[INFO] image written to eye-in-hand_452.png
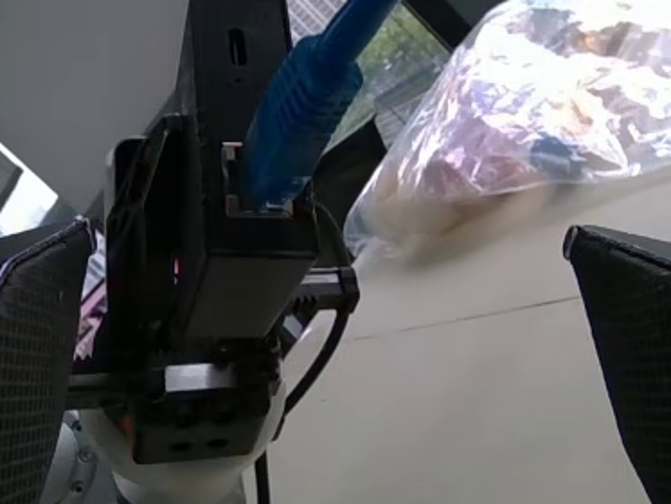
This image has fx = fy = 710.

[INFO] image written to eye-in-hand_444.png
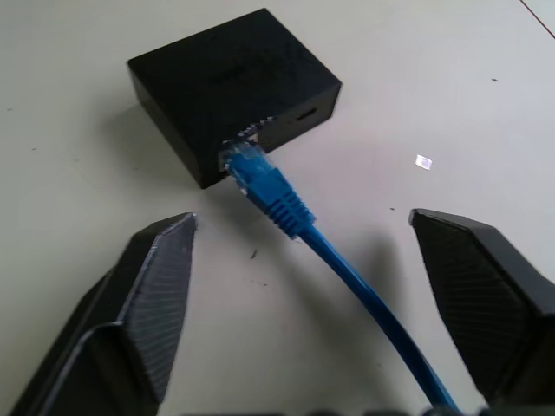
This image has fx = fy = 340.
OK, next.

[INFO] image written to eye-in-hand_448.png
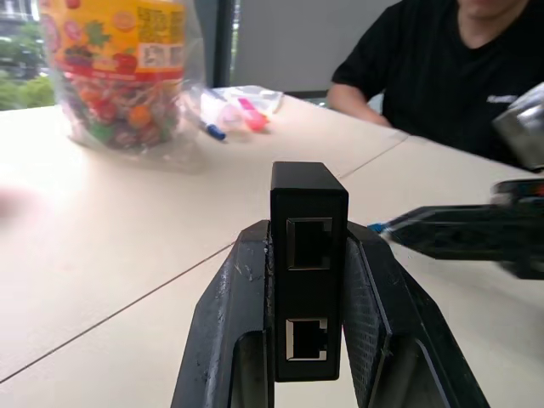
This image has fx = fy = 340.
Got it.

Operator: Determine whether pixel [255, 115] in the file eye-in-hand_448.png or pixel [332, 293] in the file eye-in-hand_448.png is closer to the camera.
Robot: pixel [332, 293] in the file eye-in-hand_448.png
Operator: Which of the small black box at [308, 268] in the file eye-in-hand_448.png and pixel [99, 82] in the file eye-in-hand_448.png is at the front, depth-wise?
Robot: small black box at [308, 268] in the file eye-in-hand_448.png
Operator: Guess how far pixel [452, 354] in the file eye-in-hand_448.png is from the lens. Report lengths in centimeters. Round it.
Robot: 6
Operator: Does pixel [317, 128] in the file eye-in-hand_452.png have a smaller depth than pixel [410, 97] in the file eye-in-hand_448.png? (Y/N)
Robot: Y
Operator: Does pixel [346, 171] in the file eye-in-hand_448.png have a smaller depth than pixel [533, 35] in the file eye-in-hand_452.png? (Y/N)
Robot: Y
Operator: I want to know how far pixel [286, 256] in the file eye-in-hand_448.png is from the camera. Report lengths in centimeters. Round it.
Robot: 8
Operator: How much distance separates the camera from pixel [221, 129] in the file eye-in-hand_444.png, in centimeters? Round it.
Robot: 10
